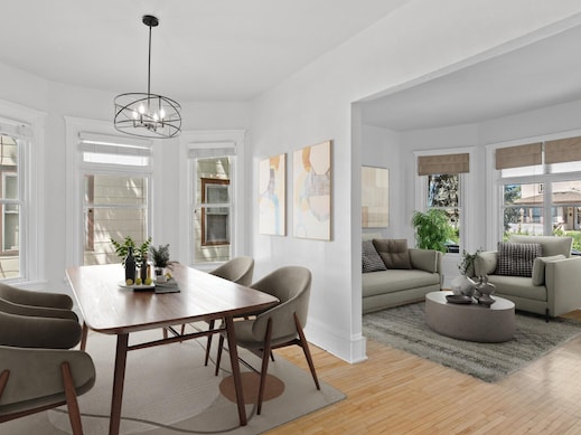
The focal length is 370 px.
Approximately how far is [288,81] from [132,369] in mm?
3285

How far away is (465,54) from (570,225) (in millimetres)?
4343

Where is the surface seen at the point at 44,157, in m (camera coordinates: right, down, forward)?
(-2.80, -0.69, 4.07)

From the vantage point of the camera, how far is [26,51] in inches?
133

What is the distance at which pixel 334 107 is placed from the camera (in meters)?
3.47

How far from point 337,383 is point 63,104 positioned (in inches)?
167

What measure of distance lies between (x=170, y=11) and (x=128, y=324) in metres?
2.30

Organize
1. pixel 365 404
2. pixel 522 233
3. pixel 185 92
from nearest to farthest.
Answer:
1. pixel 365 404
2. pixel 185 92
3. pixel 522 233

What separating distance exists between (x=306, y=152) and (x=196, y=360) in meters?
2.24

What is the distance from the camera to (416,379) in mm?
2975

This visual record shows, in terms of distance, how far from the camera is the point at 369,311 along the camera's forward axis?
466 centimetres

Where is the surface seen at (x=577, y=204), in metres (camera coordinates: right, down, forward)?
(3.96, -0.19, 5.39)

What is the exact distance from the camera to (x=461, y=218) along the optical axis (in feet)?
21.2

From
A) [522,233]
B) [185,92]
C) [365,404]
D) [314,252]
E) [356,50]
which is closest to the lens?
[365,404]

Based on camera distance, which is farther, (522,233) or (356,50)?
(522,233)

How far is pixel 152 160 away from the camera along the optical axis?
4.88m

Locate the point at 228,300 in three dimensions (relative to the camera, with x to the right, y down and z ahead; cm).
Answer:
(-39, 52, 234)

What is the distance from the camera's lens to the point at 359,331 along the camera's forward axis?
11.1 ft

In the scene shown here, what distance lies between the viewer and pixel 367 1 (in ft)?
8.92

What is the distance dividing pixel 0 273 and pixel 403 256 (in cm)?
509

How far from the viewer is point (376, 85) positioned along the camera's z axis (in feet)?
9.94

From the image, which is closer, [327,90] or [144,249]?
[144,249]

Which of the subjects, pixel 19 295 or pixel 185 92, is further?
pixel 185 92
